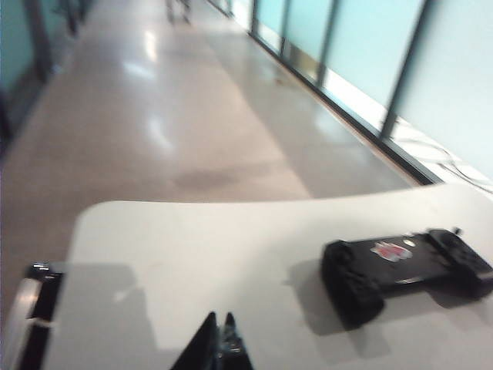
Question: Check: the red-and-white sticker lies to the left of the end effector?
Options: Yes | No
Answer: No

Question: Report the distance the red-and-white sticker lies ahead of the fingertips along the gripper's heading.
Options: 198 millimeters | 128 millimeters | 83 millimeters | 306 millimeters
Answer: 306 millimeters

